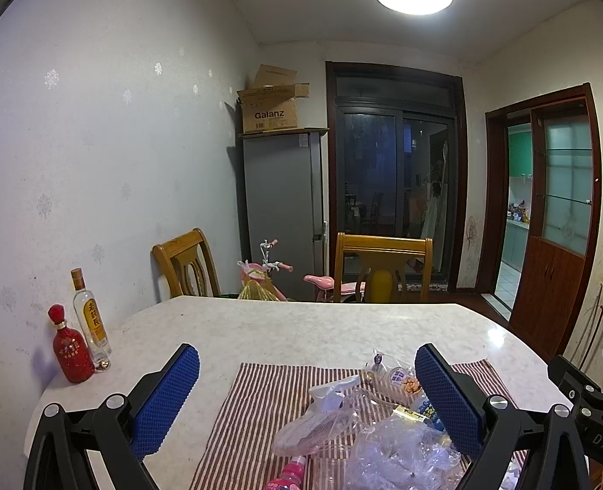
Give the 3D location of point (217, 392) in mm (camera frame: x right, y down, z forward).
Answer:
(-174, 294, 458)

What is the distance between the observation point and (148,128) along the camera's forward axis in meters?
0.874

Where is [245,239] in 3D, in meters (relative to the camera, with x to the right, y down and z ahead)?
(-0.453, -0.051, 2.119)

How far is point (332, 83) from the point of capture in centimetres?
230.2

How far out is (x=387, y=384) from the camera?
0.428 m

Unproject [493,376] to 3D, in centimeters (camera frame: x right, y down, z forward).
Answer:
(44.2, 28.9, 43.2)

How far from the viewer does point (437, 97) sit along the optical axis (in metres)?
2.297

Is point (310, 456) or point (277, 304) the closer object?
point (310, 456)

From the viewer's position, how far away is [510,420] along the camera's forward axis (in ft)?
0.153

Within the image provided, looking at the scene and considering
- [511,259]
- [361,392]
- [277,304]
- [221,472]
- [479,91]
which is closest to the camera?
[221,472]

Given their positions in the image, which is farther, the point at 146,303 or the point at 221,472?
the point at 146,303

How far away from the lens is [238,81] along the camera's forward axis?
1817 millimetres

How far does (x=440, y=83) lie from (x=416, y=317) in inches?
107.02

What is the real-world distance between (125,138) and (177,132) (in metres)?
0.387

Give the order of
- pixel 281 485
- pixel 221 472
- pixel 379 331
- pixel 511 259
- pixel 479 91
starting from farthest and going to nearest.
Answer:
1. pixel 511 259
2. pixel 479 91
3. pixel 379 331
4. pixel 221 472
5. pixel 281 485

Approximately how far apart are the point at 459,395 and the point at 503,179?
3.185m

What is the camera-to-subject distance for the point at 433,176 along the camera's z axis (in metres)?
2.630

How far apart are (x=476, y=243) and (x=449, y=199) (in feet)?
1.912

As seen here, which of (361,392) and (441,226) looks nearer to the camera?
(361,392)

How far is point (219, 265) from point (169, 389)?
5.358ft

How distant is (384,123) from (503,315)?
7.593ft

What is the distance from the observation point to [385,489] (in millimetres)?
202

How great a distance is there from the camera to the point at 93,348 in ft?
1.555
